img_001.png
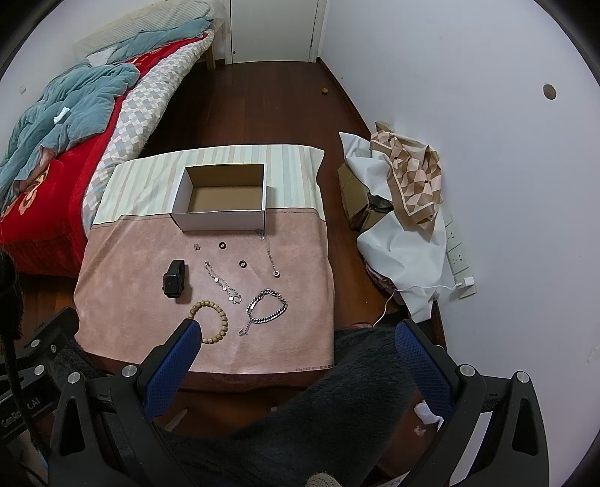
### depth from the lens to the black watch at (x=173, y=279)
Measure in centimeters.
35.5

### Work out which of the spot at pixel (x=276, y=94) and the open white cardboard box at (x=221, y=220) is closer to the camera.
open white cardboard box at (x=221, y=220)

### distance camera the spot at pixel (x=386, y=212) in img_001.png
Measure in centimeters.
82.7

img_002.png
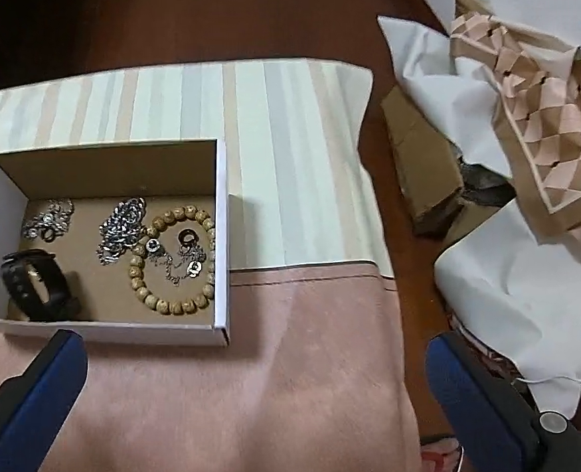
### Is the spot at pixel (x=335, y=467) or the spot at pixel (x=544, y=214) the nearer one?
spot at pixel (x=335, y=467)

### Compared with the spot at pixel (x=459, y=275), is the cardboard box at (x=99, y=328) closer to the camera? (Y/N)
Y

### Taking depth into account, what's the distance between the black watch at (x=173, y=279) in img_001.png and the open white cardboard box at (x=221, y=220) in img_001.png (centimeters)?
14.2

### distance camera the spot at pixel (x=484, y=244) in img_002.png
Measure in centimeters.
65.5

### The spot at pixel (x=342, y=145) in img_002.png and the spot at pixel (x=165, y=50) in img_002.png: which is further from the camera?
spot at pixel (x=165, y=50) in img_002.png

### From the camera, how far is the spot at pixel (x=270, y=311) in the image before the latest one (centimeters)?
40.2

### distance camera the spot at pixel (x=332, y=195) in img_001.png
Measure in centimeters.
107.9

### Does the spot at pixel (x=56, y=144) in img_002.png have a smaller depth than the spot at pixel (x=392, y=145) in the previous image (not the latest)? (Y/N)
Y

